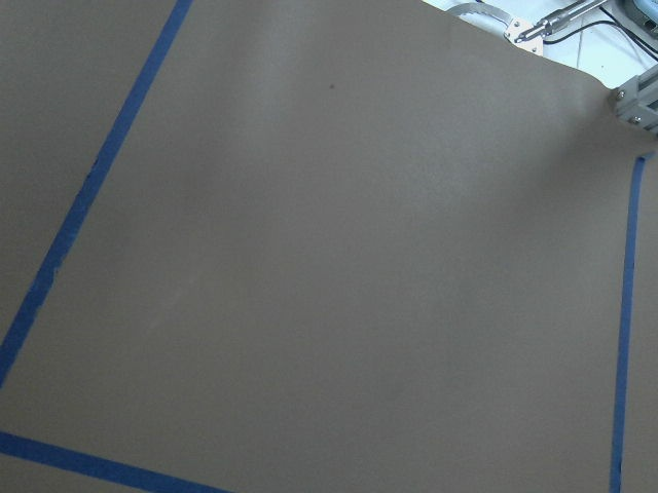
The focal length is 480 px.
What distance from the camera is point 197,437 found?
0.270 m

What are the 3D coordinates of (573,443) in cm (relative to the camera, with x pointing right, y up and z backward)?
(16.9, -13.5, -33.2)

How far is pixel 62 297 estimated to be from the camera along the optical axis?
0.270 m

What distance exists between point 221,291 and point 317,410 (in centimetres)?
9.3

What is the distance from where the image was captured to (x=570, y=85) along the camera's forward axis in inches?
16.62

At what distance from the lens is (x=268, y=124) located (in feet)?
1.092

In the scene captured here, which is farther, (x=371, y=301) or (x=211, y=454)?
(x=371, y=301)

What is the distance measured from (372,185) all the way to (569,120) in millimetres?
199

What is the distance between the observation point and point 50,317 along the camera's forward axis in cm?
26.5

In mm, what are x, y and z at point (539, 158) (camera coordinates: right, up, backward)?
(172, 74, -391)

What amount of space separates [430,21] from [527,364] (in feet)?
0.932

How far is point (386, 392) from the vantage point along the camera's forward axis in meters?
0.305

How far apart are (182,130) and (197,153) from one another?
0.018m

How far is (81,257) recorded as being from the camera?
0.911 ft

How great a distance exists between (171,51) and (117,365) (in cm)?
20.9

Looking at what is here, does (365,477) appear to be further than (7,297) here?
Yes

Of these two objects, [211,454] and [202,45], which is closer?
[211,454]

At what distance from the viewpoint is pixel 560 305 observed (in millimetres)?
359

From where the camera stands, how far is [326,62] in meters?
0.359

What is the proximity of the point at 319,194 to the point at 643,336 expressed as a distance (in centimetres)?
27.7

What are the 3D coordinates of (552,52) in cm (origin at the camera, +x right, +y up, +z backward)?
(27.0, 23.9, -57.8)

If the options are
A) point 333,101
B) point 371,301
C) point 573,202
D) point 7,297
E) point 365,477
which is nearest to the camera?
point 7,297

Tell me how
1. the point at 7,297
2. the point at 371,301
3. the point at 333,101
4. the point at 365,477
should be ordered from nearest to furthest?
the point at 7,297 → the point at 365,477 → the point at 371,301 → the point at 333,101
